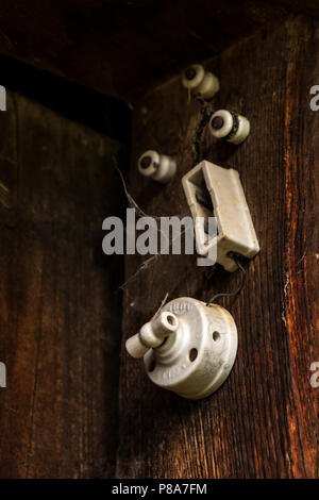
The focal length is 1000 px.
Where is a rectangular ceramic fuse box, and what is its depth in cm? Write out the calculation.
Position in the image: (225, 210)
Endpoints: (201, 162), (236, 268)
Size in the image = √((236 - 201)² + (268 - 162)²) = 112 px
Physical size ≈ 7.2 cm
Depth = focal length × physical size / size in the image = 1000 × 7.2 / 112 = 64.3 cm
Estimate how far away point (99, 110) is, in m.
0.784
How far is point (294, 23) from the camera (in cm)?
66.6
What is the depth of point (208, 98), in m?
0.706
